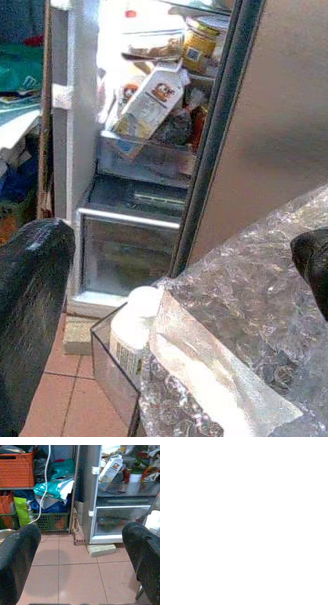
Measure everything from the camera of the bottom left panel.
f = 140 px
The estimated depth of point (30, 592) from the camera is 30.3 in.
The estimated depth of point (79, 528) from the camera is 42.7 in.
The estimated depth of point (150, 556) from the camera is 2.7 in.
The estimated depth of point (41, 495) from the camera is 32.6 in.
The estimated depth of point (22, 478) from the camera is 31.3 in.
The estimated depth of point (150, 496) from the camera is 37.9 in.
